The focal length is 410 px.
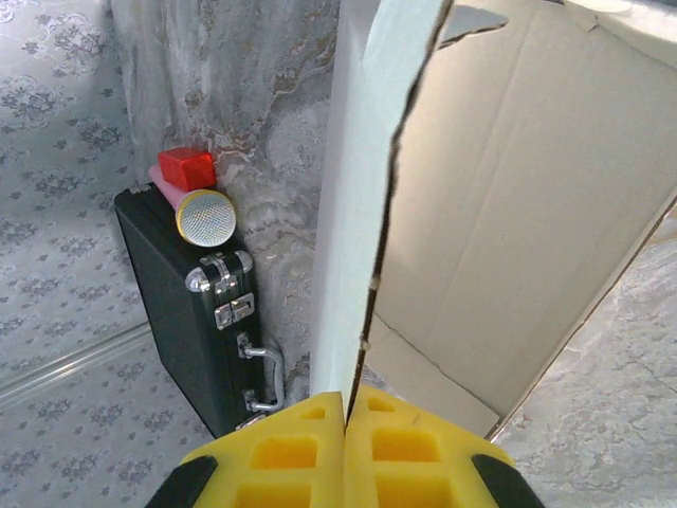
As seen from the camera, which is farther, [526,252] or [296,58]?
[296,58]

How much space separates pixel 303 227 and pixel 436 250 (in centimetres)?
12.5

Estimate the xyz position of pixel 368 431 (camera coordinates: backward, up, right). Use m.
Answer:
(-0.071, -0.031, 0.005)

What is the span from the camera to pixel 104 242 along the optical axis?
650 millimetres

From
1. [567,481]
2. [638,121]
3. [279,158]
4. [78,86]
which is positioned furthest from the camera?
[78,86]

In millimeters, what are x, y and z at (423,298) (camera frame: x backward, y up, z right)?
(-234, -25, 47)

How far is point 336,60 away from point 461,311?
0.150 m

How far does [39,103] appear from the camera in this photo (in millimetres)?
465

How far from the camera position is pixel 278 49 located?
25.5 centimetres

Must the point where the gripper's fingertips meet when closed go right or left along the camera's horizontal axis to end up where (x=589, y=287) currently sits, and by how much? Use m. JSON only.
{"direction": "right", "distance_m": 0.099}

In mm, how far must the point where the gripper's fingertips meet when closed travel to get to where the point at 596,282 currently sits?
124

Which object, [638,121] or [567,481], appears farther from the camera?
[567,481]

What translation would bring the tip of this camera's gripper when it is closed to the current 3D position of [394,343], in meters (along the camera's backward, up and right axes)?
(-0.168, -0.021, 0.033)

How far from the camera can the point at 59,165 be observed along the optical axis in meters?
0.525

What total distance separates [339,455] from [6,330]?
781 mm

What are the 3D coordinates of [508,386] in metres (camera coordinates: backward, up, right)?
(-0.213, -0.069, 0.087)

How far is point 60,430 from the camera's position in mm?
693

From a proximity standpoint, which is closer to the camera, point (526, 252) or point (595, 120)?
point (595, 120)

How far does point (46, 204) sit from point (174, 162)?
0.296 meters

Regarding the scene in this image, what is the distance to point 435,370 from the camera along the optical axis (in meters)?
0.246

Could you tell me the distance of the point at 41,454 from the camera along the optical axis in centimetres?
66.4

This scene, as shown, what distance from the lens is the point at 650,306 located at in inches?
5.94

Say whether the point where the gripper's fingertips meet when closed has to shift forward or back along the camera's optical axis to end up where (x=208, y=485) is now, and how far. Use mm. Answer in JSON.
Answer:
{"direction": "back", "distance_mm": 36}

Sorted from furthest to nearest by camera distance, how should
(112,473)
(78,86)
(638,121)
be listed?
(112,473), (78,86), (638,121)

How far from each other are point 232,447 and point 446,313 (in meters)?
0.175

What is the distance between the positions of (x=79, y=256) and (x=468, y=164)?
0.647 metres

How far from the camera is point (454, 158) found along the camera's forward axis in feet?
0.615
